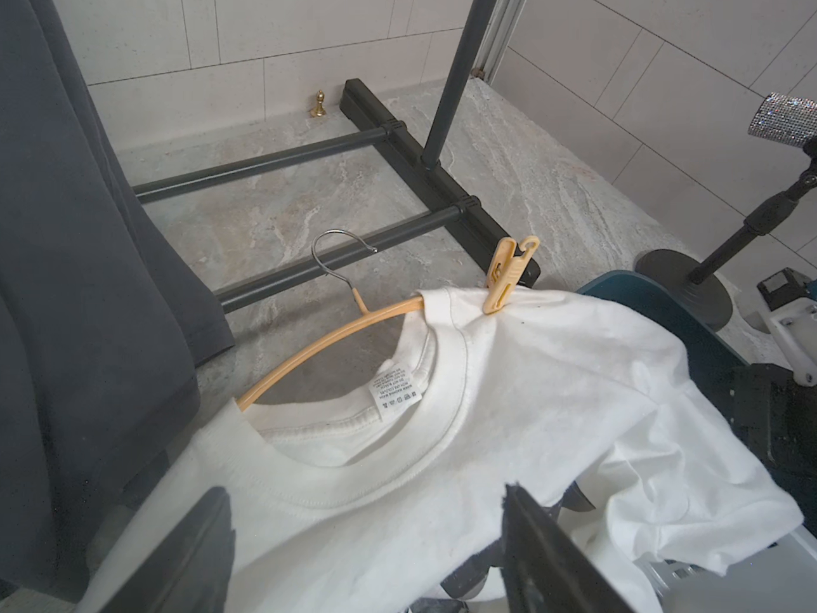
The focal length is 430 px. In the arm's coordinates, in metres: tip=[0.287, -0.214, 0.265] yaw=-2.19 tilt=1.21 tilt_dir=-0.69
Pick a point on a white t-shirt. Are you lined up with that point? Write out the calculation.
White t-shirt: at (533, 386)
Where the gripper would land if it went straight down: (317, 584)
Offset right in the image ~ 0.135 m
Offset up in the image ~ 0.102 m
Image right, in the arm's axes = (cos(yaw), sin(yaw)) = (cos(-2.19), sin(-2.19)) = (-0.580, -0.814)
Image up, in the arm's axes = (-sin(yaw), cos(yaw)) = (0.814, -0.580)
Move = offset right * image right + offset up * image up = 0.135 * (-0.580, -0.814) + 0.102 * (0.814, -0.580) = (0.005, -0.169) m
New position = tip + move = (0.287, -0.214) + (0.005, -0.169) = (0.292, -0.383) m
Length of the move = sqrt(0.005**2 + (-0.169)**2) = 0.169 m
Lined up (within 0.02 m)? 0.169 >= 0.02, so no
